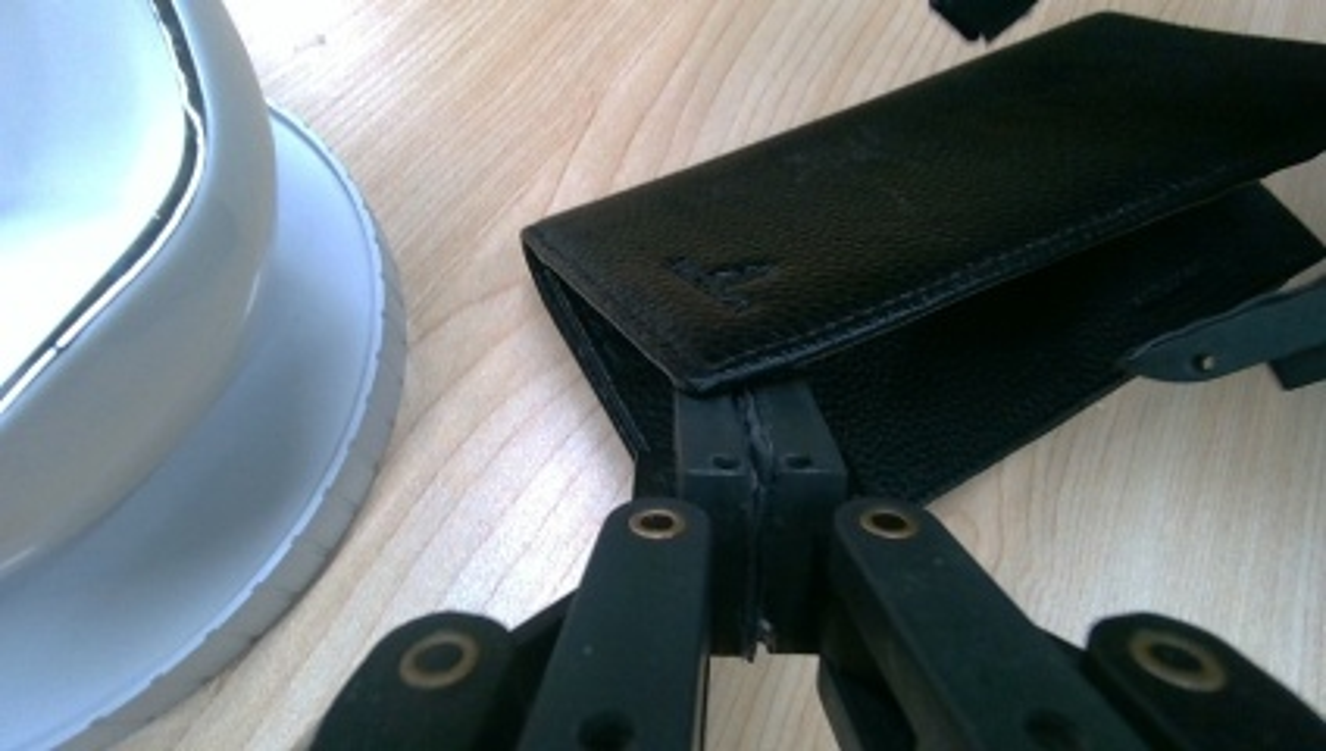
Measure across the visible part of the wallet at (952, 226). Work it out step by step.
Actual size ≈ 9.1 cm
Edge pixels: (902, 90), (1031, 439)
Size in the image = √((1031 − 902)² + (439 − 90)²) = 372 px
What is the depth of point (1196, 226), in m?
0.182
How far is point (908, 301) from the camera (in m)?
0.095
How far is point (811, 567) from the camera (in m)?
0.078
